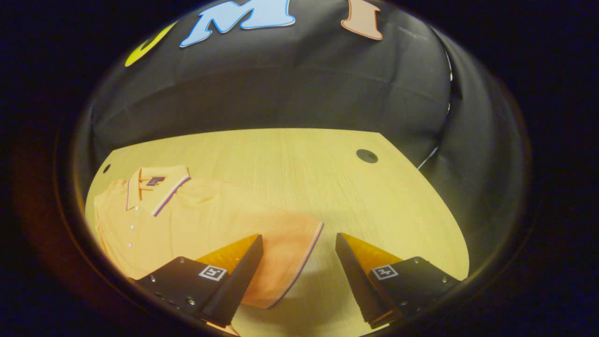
When the wooden table located at x=327, y=178 and point x=329, y=251 are compared by camera distance, the farther is the wooden table located at x=327, y=178.
The camera sees the orange polo shirt located at x=187, y=220 at a depth of 14.4 cm.
The estimated distance from point x=269, y=240 to the orange polo shirt located at x=187, y=220 is 11.4 cm.
